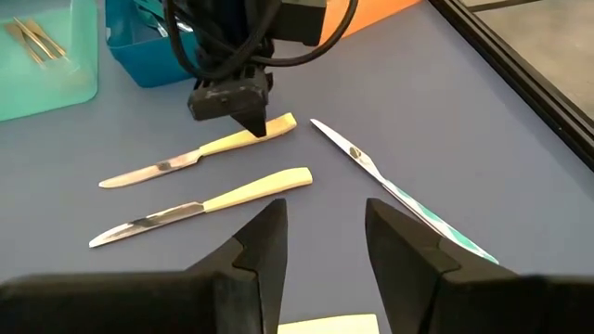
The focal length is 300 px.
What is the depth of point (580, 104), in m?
1.560
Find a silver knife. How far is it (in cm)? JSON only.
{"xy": [293, 177], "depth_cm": 30.2}
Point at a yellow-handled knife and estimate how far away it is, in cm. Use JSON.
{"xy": [279, 125], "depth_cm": 34.1}
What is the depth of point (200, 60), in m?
0.257
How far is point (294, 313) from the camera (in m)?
0.246
